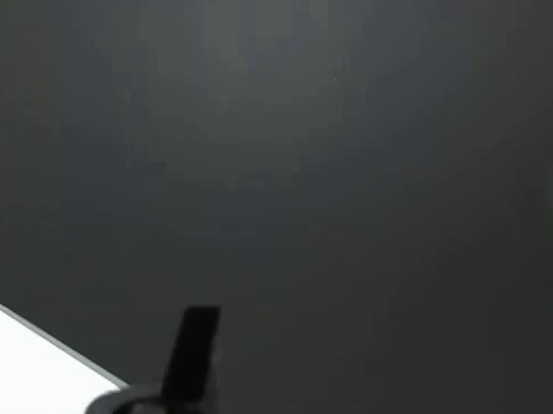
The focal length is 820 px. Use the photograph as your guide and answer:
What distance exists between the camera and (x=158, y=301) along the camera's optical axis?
20.94 inches

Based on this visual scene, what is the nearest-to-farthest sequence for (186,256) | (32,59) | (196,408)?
(196,408)
(32,59)
(186,256)

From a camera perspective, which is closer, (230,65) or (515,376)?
(230,65)

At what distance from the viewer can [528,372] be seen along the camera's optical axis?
0.475 metres

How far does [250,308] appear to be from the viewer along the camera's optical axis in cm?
51.2

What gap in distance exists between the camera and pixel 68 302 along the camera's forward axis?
0.558 m

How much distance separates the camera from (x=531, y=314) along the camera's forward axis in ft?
1.487

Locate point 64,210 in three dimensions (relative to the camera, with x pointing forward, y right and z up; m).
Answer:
(0.515, -0.132, -0.002)

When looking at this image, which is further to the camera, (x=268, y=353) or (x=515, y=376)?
(x=268, y=353)

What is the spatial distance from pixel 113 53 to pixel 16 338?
0.262m

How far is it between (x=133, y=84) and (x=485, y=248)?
21.1cm

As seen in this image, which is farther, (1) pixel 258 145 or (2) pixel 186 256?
(2) pixel 186 256

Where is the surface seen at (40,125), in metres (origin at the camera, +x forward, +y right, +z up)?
(0.487, -0.138, 0.047)

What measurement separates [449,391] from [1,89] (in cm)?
32.2

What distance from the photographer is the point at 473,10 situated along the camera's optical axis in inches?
14.91

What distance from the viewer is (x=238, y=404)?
560 mm

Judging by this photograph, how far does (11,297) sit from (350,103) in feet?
0.957

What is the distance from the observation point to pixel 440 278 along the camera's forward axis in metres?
0.458

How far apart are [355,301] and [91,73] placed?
200 millimetres

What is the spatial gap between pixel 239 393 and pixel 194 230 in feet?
0.431

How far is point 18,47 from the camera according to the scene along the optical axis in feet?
1.527

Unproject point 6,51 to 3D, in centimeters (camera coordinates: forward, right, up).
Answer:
(46.8, -15.1, 8.7)

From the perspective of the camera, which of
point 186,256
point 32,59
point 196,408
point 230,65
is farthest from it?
point 186,256
